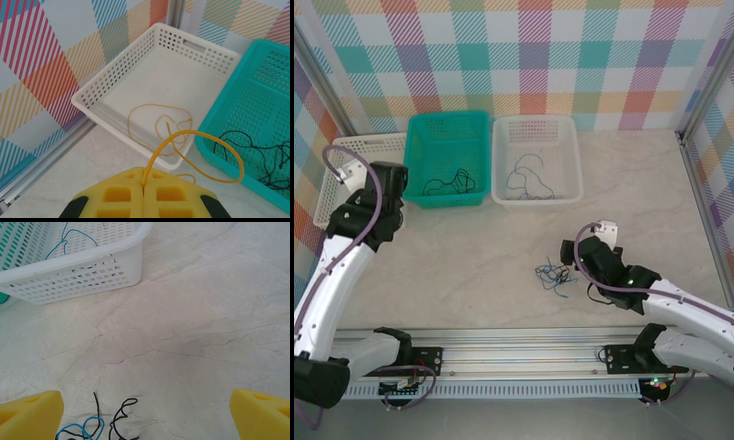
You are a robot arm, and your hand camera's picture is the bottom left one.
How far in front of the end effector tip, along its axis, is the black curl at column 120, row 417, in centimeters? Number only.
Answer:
7
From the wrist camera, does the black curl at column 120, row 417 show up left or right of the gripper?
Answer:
left
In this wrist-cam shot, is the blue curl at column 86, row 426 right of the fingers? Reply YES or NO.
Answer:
NO
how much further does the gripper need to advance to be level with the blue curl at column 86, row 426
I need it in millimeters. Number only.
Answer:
71
